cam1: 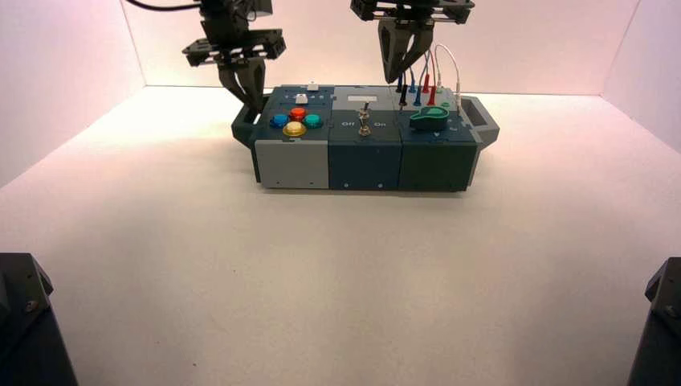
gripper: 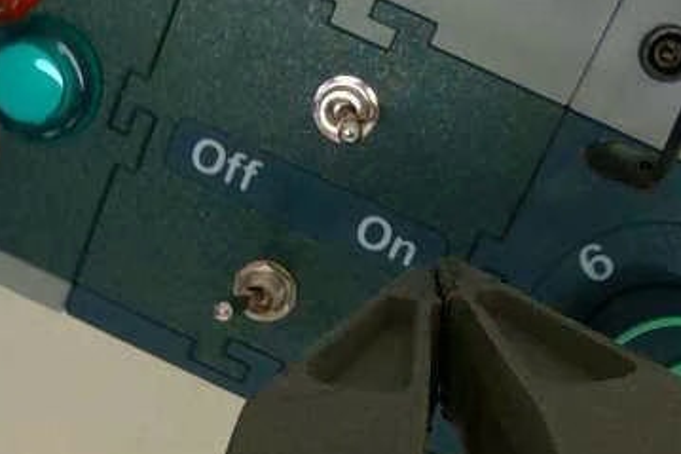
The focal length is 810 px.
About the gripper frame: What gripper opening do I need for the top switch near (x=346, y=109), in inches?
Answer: 0.7 inches
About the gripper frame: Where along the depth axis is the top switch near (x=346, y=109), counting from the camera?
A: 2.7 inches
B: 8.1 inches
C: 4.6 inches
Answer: B
